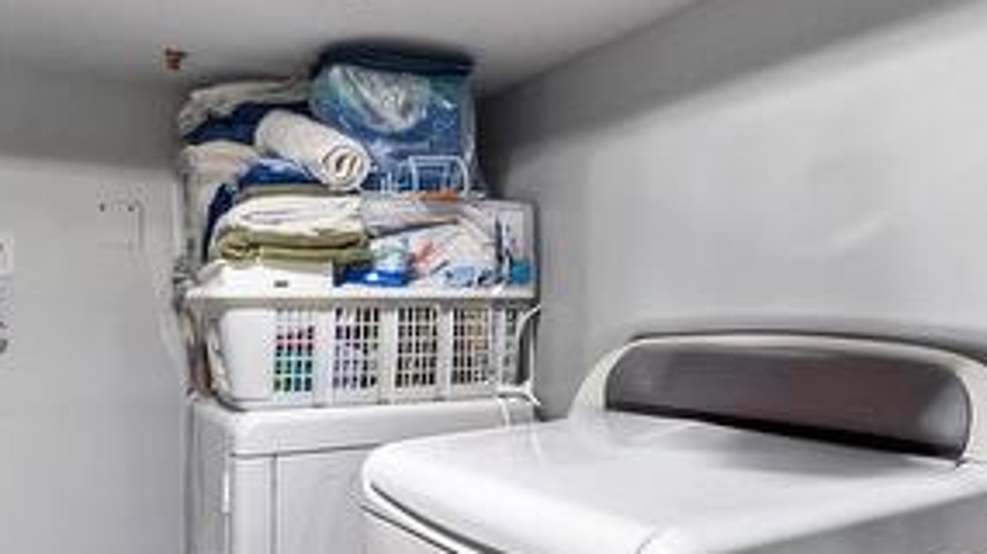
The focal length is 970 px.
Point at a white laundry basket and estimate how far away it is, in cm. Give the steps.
Position in the image: (365, 347)
Endpoints: (209, 351), (521, 341)
Span in pixels = √((521 − 209)² + (351 − 341)²) = 312 px
Actual span ≈ 56.1 cm
Distance = focal length × actual span ÷ span in pixels = 970 × 56.1 ÷ 312 = 174.4 cm
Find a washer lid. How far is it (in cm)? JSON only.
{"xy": [735, 479], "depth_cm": 107.8}
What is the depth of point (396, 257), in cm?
177.9
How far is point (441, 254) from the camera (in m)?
1.835
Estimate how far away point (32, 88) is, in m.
1.966
